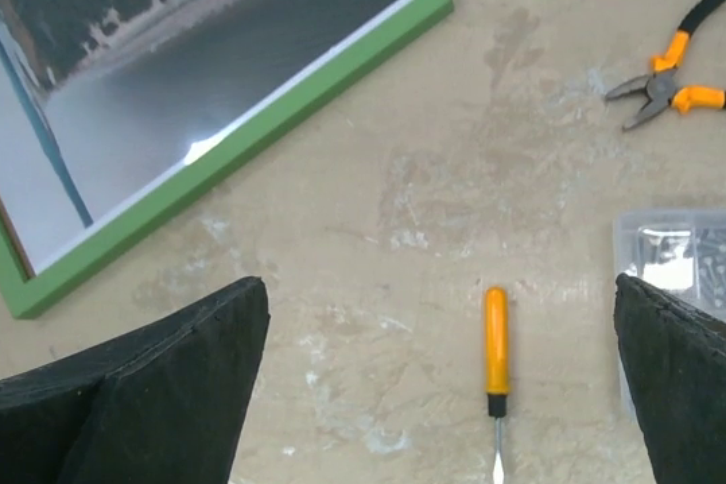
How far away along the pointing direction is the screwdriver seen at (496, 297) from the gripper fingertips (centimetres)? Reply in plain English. Along where the gripper points, the separation between its tips and the screwdriver seen at (496, 297) is 14.9 cm.
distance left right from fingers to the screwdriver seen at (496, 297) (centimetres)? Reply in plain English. Relative to the jaws, the side-to-side position of the screwdriver seen at (496, 297) is 3.8 cm to the right.
